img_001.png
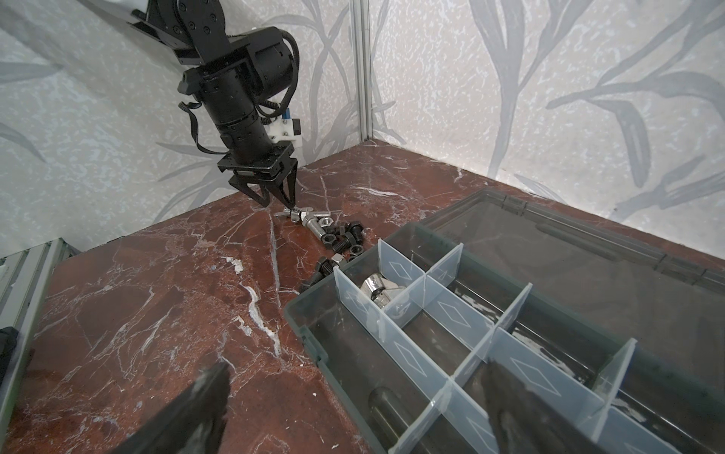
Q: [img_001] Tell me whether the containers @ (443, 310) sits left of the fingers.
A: no
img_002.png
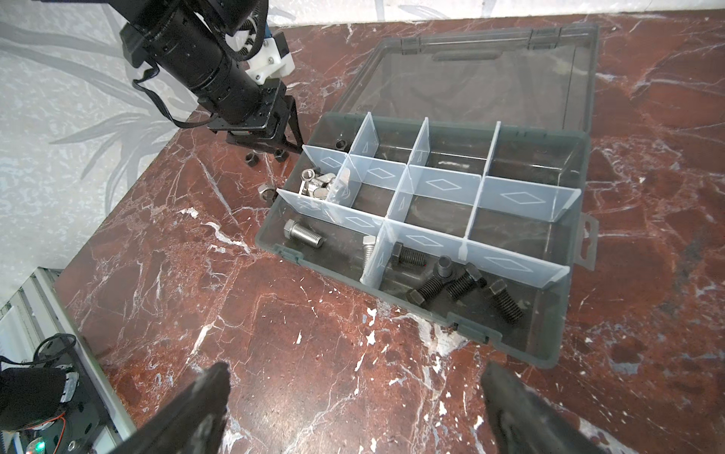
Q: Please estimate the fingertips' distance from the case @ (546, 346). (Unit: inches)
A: about 6.9 inches
